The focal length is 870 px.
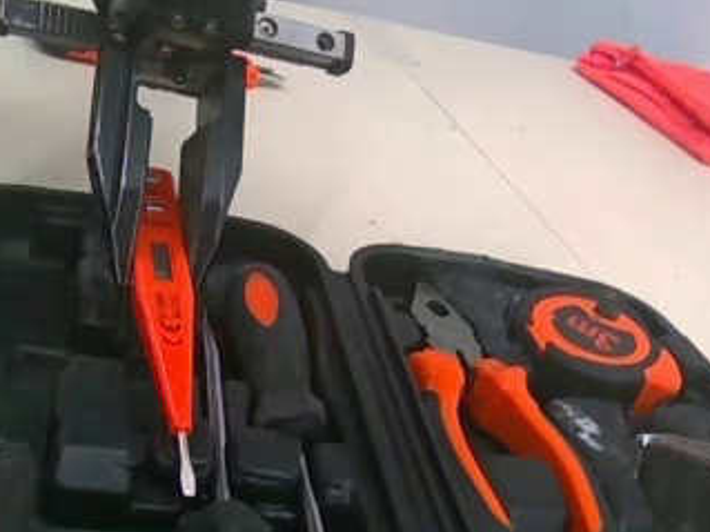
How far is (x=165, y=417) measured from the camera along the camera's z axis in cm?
23.7

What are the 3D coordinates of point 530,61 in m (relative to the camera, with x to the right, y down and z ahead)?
(0.165, -0.194, 0.888)

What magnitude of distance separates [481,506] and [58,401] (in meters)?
0.122

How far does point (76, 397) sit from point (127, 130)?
0.291 feet

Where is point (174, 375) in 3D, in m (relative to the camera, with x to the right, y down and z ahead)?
(-0.052, 0.031, 0.245)

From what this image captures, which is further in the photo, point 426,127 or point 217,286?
point 426,127

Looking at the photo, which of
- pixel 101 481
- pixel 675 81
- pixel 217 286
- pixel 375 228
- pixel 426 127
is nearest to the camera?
pixel 101 481

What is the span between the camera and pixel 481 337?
352 mm

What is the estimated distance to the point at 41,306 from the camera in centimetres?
29.2

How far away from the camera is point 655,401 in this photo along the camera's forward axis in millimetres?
356

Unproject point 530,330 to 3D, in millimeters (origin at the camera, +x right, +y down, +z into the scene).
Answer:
(69, 26, 356)

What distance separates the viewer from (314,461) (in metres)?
0.246

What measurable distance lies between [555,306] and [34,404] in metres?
0.220

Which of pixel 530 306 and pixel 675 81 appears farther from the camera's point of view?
pixel 675 81

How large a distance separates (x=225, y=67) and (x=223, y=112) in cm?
1.4

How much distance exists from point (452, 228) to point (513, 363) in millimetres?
174

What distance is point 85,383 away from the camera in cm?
23.7

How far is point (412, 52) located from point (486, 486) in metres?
0.596

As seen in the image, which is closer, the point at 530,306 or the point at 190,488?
the point at 190,488

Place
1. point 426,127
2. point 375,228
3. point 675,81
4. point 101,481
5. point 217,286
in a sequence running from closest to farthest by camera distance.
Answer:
point 101,481 → point 217,286 → point 375,228 → point 426,127 → point 675,81

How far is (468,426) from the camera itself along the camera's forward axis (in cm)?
31.4

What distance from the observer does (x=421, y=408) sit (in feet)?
0.884

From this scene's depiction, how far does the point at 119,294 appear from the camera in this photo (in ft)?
0.901
